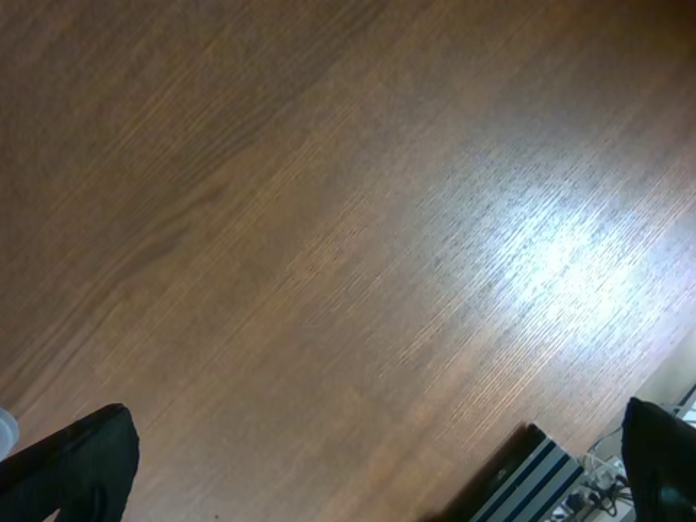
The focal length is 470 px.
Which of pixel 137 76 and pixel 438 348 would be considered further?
pixel 438 348

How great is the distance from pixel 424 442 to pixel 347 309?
0.136 meters

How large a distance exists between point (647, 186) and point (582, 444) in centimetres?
23.4

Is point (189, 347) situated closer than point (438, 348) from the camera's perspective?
Yes

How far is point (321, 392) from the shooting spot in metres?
0.370

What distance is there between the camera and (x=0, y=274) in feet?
1.044

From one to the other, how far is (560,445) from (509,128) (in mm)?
282

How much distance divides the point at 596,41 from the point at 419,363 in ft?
0.933

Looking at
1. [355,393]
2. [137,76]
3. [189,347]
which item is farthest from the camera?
[355,393]

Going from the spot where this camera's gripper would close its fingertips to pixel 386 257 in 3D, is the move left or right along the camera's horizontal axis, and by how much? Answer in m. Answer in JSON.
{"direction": "right", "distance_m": 0.027}

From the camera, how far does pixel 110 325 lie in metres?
0.335

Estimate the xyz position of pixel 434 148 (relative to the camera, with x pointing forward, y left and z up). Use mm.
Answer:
(347, -64, 83)

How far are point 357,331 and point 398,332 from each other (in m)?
0.033

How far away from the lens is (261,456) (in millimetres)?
372

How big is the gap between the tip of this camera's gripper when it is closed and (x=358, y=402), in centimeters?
29.2

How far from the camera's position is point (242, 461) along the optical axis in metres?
0.370

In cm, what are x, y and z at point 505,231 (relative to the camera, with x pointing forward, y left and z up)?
(36.8, -12.4, 2.3)

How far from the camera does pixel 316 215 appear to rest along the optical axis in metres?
0.343

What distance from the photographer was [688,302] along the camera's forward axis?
406mm

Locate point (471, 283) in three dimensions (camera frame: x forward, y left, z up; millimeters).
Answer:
(372, -99, -18)

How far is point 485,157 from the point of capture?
1.161ft

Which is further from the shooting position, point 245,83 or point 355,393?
point 355,393

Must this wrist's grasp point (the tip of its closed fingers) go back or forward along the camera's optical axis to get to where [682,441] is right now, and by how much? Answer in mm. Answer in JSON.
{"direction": "back", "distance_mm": 23}

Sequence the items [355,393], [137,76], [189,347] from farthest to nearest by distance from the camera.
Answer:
1. [355,393]
2. [189,347]
3. [137,76]

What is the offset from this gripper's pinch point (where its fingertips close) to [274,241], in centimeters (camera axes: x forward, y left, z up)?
(24.7, 5.5, 4.9)

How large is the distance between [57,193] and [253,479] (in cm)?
25.4

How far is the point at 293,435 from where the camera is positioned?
0.373 m
